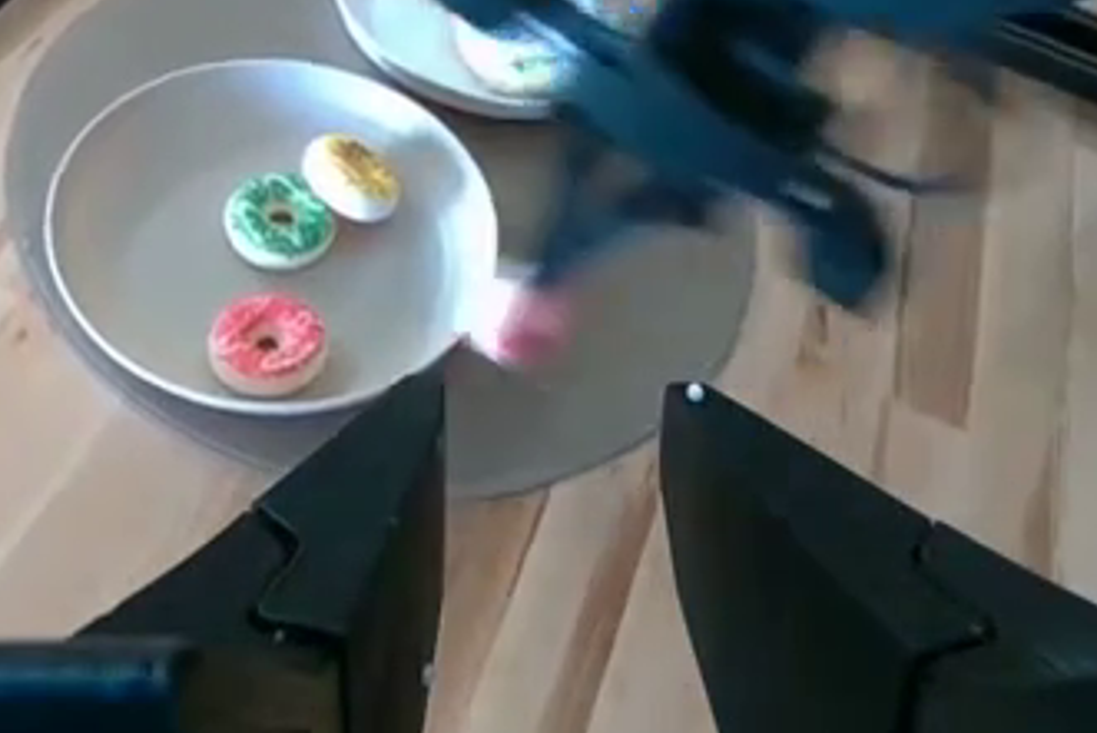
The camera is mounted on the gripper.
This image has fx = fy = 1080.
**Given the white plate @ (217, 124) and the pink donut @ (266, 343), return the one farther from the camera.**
The white plate

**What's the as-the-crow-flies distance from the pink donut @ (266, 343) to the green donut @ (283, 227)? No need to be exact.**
6 centimeters

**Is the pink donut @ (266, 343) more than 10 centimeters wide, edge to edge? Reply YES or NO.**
NO

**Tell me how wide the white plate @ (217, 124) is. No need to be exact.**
20 centimeters

